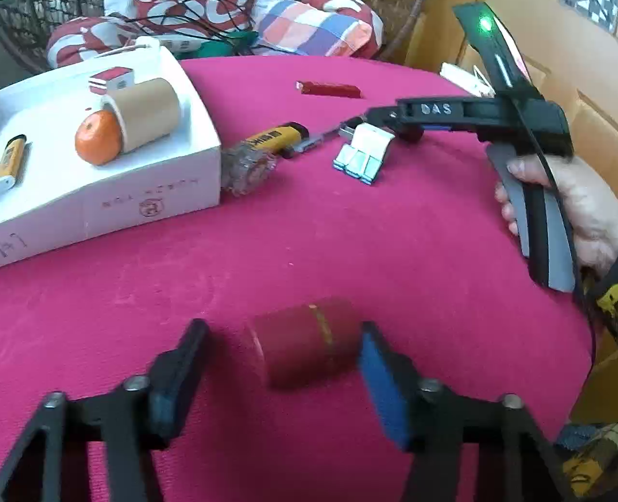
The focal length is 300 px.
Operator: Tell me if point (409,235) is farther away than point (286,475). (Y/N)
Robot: Y
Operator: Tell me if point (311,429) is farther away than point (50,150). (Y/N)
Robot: N
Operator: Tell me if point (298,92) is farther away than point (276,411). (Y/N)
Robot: Y
